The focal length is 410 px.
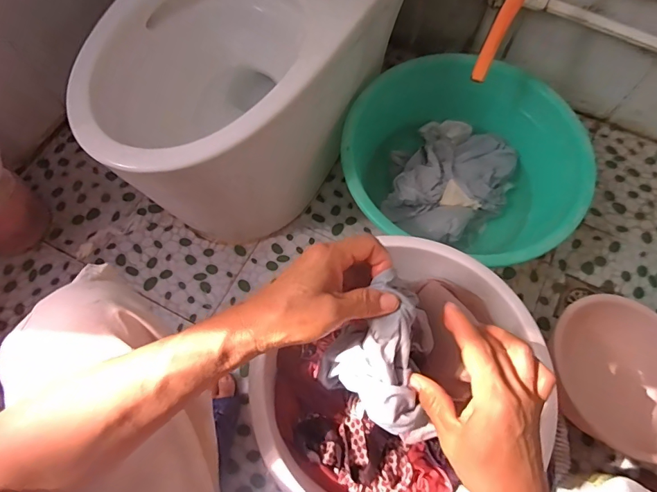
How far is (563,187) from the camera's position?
746 millimetres

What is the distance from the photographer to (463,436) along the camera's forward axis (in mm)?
311

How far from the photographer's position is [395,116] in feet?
2.879

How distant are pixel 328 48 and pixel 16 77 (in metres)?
0.802

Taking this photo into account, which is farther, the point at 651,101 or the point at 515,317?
the point at 651,101

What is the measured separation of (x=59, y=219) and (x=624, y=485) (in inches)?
43.53

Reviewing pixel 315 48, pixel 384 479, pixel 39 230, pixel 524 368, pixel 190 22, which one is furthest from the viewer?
pixel 39 230

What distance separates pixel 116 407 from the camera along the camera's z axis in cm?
29.5

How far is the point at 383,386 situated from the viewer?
1.125ft

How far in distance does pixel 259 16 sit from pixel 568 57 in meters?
0.648

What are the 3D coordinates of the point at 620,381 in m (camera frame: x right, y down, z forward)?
(0.535, 0.249, 0.756)

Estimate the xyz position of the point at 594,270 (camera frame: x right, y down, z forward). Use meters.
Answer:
(0.545, 0.051, 0.843)

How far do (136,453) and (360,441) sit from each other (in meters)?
0.224

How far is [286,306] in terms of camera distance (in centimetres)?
30.8

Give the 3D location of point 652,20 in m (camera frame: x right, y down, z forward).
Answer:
(0.587, -0.410, 0.741)

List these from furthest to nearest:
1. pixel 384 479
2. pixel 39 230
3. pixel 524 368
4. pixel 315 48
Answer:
1. pixel 39 230
2. pixel 315 48
3. pixel 384 479
4. pixel 524 368

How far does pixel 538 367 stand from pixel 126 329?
0.352 meters

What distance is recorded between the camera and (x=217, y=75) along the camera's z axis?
0.767 metres

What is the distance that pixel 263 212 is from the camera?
31.13 inches

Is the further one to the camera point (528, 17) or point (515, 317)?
point (528, 17)

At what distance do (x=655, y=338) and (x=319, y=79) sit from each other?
2.397ft

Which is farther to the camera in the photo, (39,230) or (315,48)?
(39,230)

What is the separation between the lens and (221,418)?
71.5 centimetres
